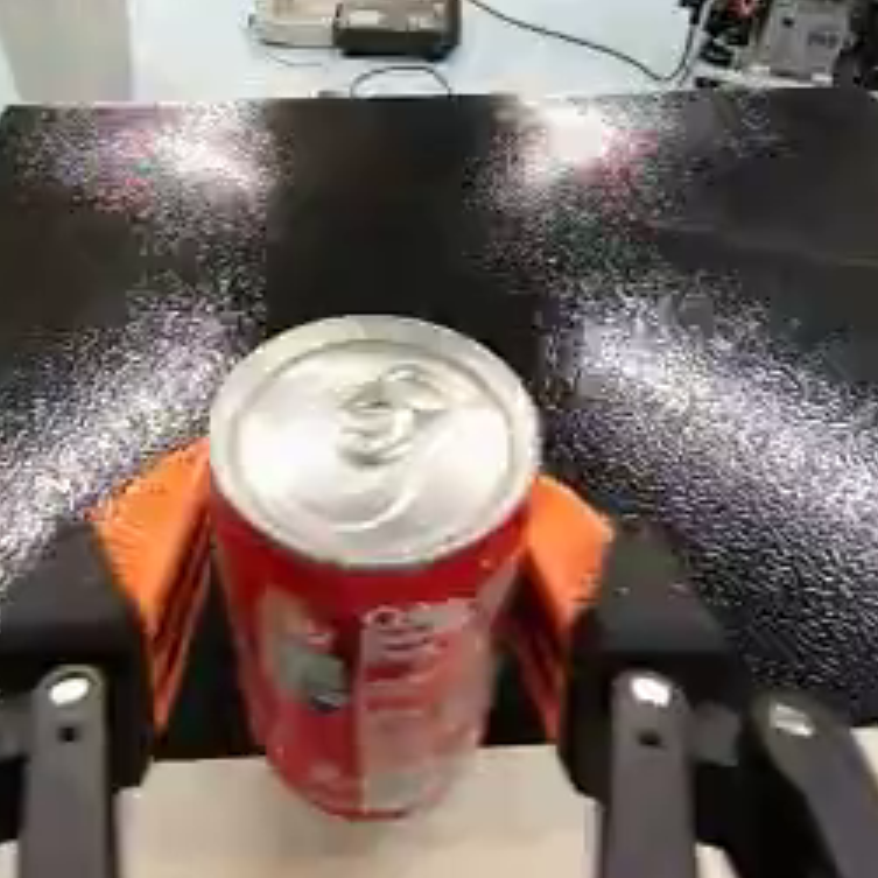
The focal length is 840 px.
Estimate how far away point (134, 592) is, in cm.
14.5
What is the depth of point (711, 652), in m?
0.13
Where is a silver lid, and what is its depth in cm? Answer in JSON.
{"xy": [372, 435], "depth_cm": 14.6}
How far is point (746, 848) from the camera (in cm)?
11.2
